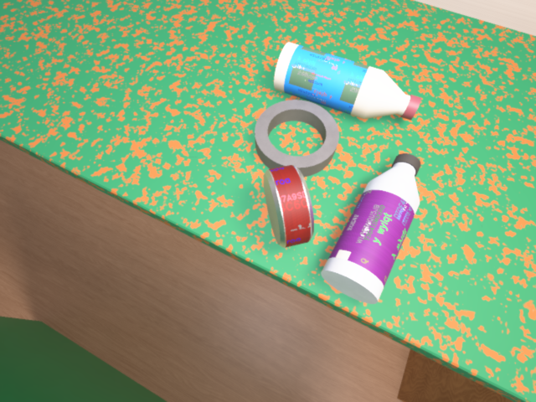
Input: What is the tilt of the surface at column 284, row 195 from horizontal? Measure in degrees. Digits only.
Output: 9
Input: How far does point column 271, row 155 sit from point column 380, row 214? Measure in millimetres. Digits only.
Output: 148
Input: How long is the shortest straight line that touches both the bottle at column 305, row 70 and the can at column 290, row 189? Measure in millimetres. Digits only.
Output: 130
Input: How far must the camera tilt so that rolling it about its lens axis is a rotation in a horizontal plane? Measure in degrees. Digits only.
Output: 26
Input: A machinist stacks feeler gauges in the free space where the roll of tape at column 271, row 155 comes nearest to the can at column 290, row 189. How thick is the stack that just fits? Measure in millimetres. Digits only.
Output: 20
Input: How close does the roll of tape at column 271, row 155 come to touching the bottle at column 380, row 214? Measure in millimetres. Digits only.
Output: 58
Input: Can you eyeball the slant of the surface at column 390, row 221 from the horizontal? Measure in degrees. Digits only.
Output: 11
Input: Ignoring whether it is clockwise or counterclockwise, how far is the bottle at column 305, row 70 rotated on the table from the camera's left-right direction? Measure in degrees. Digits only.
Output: 24
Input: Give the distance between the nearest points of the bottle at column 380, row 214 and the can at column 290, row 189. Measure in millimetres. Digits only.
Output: 25
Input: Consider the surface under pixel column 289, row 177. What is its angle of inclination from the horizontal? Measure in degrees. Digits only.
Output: 18
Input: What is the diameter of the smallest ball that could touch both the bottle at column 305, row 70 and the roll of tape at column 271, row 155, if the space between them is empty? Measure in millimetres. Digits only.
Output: 6
